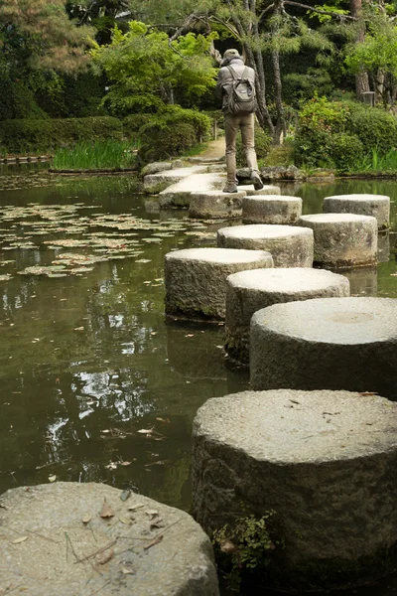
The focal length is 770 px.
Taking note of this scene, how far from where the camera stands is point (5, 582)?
174 cm

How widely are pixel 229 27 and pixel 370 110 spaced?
3804mm

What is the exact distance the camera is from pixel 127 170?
1788cm

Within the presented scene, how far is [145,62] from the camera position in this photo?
1608cm

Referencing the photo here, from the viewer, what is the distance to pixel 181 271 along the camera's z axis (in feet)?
15.9

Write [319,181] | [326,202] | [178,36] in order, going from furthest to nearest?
[178,36] → [319,181] → [326,202]

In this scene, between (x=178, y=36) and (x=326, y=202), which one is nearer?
(x=326, y=202)

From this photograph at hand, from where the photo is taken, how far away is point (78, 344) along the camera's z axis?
4480 millimetres

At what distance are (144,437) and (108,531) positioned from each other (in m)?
1.21

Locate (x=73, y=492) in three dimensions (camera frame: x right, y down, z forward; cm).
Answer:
(-34, 54, 214)

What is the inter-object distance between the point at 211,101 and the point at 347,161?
12569mm

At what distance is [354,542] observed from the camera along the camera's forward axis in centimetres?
219

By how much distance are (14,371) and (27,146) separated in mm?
21917

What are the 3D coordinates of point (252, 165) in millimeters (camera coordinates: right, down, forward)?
(692, -1695, 9898)

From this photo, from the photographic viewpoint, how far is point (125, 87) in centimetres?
1709

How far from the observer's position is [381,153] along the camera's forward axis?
15406 mm

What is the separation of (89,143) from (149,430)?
53.2 ft

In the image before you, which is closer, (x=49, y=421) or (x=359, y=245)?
(x=49, y=421)

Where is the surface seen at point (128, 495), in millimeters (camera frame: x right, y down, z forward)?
(-191, 537, 2109)

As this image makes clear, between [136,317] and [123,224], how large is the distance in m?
4.09

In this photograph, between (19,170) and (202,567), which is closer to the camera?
(202,567)

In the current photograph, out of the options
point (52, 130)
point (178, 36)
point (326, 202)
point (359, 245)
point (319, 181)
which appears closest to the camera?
point (359, 245)

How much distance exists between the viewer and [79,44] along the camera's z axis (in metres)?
22.0
